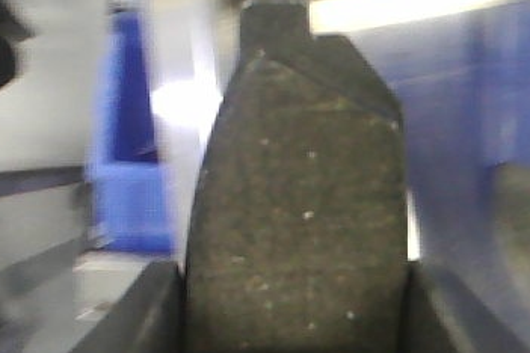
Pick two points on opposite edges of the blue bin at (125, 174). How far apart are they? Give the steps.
True span ≈ 27.7 cm
Opposite edges: (107, 55), (138, 251)
Span in the image = sqrt((138 - 107)^2 + (251 - 55)^2) = 198 px
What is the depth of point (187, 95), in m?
0.70
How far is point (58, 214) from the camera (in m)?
1.48
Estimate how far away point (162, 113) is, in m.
0.69
